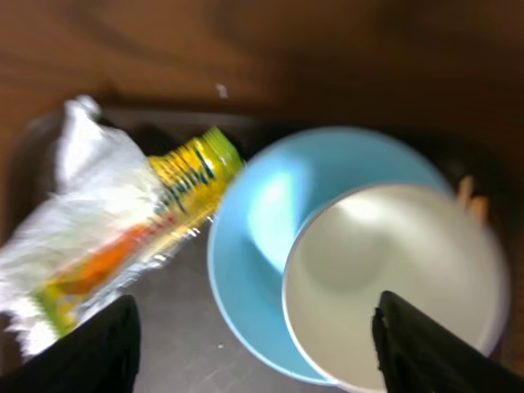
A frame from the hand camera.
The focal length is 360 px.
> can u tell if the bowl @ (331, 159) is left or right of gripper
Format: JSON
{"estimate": "right"}
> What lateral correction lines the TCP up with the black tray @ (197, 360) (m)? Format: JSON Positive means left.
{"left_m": 0.034}
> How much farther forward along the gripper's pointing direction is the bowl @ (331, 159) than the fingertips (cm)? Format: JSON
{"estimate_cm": 9.7}
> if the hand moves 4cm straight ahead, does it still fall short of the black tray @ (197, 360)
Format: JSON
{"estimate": true}
